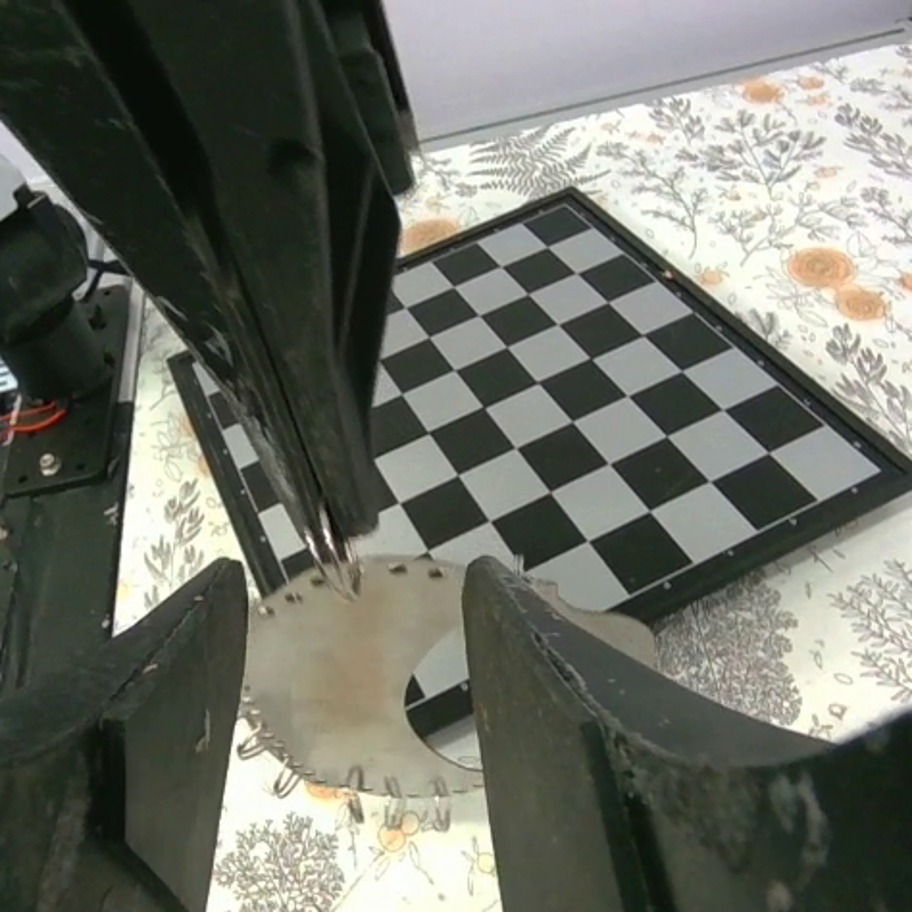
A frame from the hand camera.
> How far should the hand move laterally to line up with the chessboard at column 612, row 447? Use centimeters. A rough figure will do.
14 centimeters right
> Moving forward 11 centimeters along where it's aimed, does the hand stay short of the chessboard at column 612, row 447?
Yes
